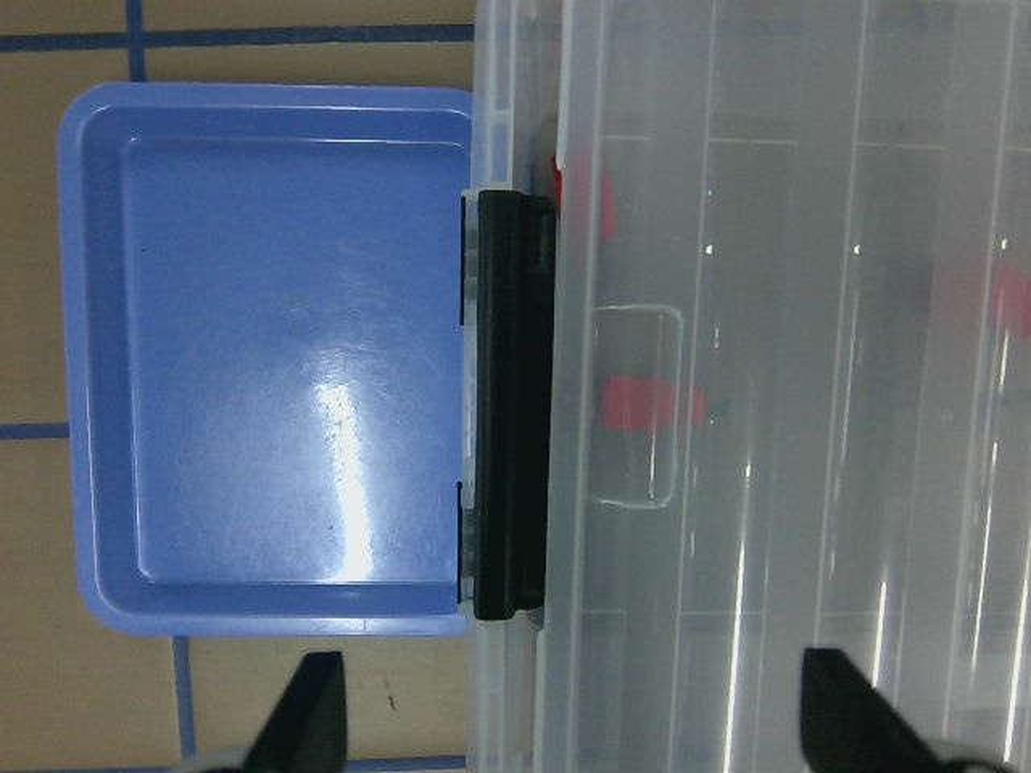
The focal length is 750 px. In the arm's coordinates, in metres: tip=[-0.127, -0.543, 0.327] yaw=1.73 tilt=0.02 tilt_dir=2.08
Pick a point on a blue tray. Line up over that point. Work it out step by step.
Blue tray: pixel (260, 234)
Where the gripper would land: (540, 488)
Error right in the picture ≈ -0.166 m
Error up in the picture ≈ 0.126 m
Picture right, in the arm's axes = (cos(yaw), sin(yaw)) = (cos(1.73), sin(1.73)) = (-0.159, 0.987)
Picture up, in the arm's axes = (-sin(yaw), cos(yaw)) = (-0.987, -0.159)
Move = error right * picture right + error up * picture up = -0.166 * (-0.159, 0.987) + 0.126 * (-0.987, -0.159) = (-0.098, -0.184) m
Goal = tip + move = (-0.127, -0.543) + (-0.098, -0.184) = (-0.225, -0.727) m
Distance to move = sqrt((-0.098)^2 + (-0.184)^2) = 0.208 m
Already lined up (within 0.02 m)? 0.208 >= 0.02, so no
